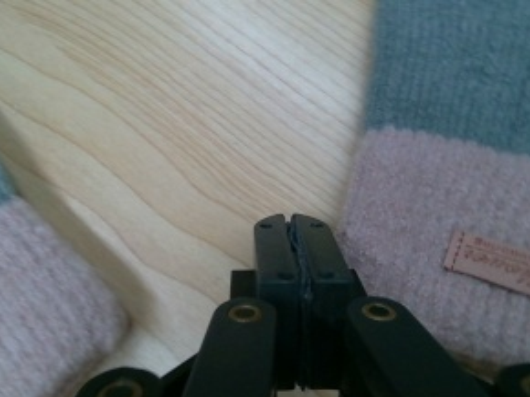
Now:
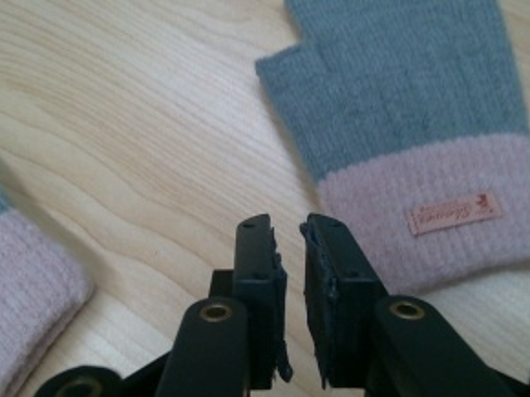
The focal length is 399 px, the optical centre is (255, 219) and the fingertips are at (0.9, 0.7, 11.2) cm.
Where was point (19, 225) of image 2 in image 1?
[24, 226]
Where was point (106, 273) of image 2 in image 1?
[145, 301]
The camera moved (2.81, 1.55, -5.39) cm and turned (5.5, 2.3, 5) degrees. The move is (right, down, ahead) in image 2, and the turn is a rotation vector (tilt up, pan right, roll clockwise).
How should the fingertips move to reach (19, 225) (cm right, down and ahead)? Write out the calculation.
In image 1: (24, 226)
Lens distortion: small
Without the rotation = (24, 226) rotated by (-5.5, -2.3, -5) degrees = (3, 287)
Disparity in y = 287 − 225 = 62 px
Pixels from centre = 287 − 219 = 68 px
Depth = (focal length × move down − pixels from centre × move ahead) ÷ disparity = (399 × 1.55 − 68 × (-5.39)) ÷ 62 = (618.45 − (-366.52)) ÷ 62 = 984.97 ÷ 62 = 15.9 cm
Right of the camera = (x − centre x) × depth ÷ focal length = (19 − 255) × 15.9 ÷ 399 = -9.4 cm
Down from the camera = (y − centre y) × depth ÷ focal length = (225 − 219) × 15.9 ÷ 399 = 0.2 cm
From the fingertips = (right, down, depth) − fingertips = (-9.4, 0.2, 15.9) − (0.9, 0.7, 11.2) = (-10.3, -0.5, 4.7) cm
Between the fingers? no
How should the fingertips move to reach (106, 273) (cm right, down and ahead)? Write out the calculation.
In image 1: (145, 301)
Lens distortion: small
Without the rotation = (145, 301) rotated by (-5.5, -2.3, -5) degrees = (134, 354)
Disparity in y = 354 − 273 = 81 px
Pixels from centre = 354 − 219 = 135 px
Depth = (focal length × move down − pixels from centre × move ahead) ÷ disparity = (399 × 1.55 − 135 × (-5.39)) ÷ 81 = (618.45 − (-727.65)) ÷ 81 = 1346.1 ÷ 81 = 16.6 cm
Right of the camera = (x − centre x) × depth ÷ focal length = (106 − 255) × 16.6 ÷ 399 = -6.2 cm
Down from the camera = (y − centre y) × depth ÷ focal length = (273 − 219) × 16.6 ÷ 399 = 2.2 cm
From the fingertips = (right, down, depth) − fingertips = (-6.2, 2.2, 16.6) − (0.9, 0.7, 11.2) = (-7.1, 1.5, 5.4) cm
Between the fingers? no
